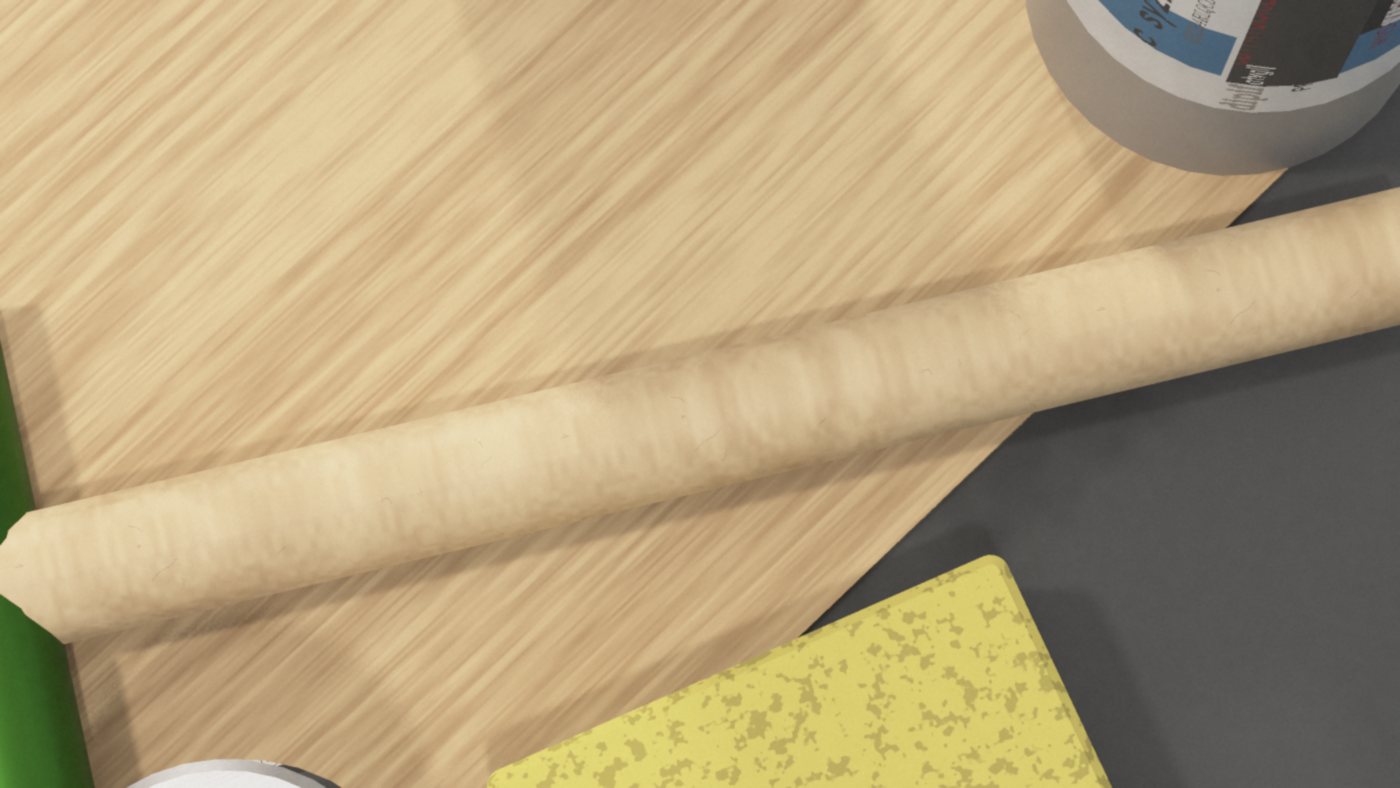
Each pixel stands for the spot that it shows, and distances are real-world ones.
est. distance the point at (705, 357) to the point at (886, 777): 8 centimetres
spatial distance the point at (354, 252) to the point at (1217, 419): 16 centimetres
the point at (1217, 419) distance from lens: 73 centimetres
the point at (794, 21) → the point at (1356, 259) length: 12 centimetres
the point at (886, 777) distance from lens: 68 centimetres
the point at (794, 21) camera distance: 75 centimetres
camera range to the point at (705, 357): 71 centimetres
